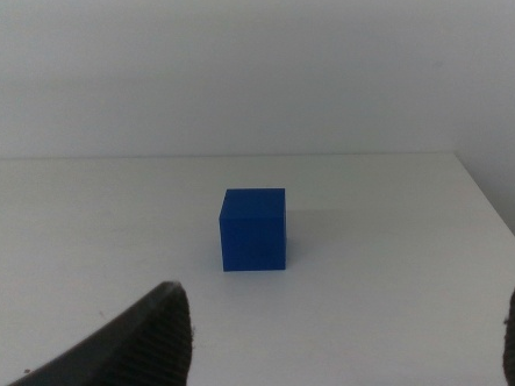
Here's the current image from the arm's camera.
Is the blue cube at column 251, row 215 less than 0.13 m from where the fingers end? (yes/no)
No.
